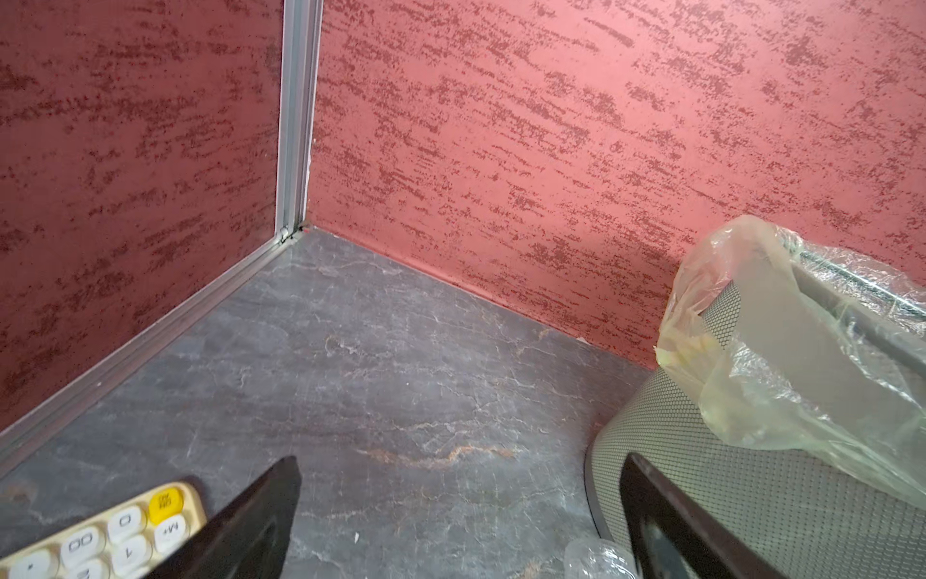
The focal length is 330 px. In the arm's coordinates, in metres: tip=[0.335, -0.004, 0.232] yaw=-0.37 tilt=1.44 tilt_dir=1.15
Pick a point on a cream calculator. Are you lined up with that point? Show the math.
Cream calculator: pixel (100, 542)
Going straight down, the gripper lands: below the picture
Gap right in the picture ~ -0.155 m
Gap up in the picture ~ 0.032 m
Picture right, in the arm's axes = (cos(yaw), sin(yaw)) = (cos(-0.37), sin(-0.37)) = (0.932, -0.362)
Picture up, in the arm's axes = (-sin(yaw), cos(yaw)) = (0.362, 0.932)
Move = gap right * picture right + gap up * picture up = -0.155 * (0.932, -0.362) + 0.032 * (0.362, 0.932) = (-0.133, 0.086) m
New position = tip + move = (0.335, -0.004) + (-0.133, 0.086) = (0.202, 0.082) m
Length of the move = sqrt((-0.133)**2 + 0.086**2) = 0.158 m
Lined up (within 0.02 m)? 0.158 >= 0.02, so no
